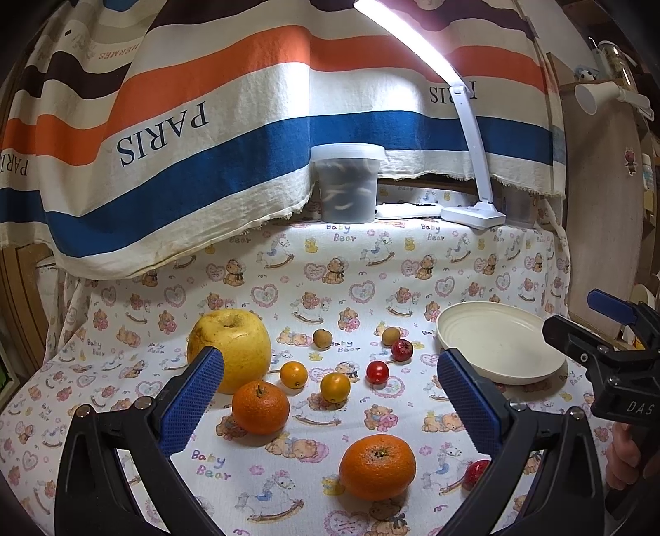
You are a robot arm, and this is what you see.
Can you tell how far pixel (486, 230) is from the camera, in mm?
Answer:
348 millimeters
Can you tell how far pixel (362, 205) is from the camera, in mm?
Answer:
332 millimeters
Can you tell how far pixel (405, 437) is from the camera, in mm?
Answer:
176 millimeters
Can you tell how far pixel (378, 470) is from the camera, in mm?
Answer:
117 millimeters
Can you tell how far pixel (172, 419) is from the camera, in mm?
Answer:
60 millimeters
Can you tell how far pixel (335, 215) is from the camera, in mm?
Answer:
337 millimeters
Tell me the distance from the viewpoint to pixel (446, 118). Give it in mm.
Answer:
376 millimeters
